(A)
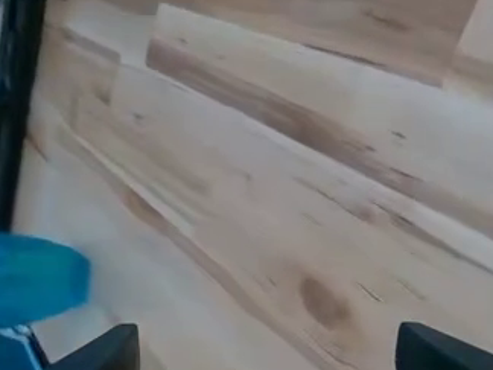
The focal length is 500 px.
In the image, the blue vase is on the left.
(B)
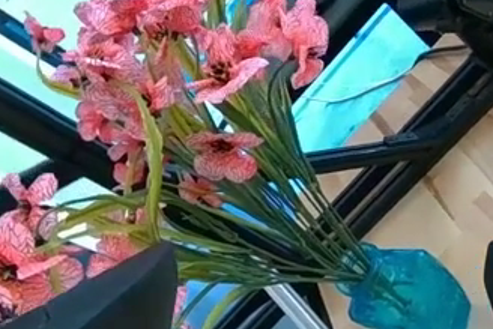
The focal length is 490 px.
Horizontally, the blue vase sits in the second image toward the right.
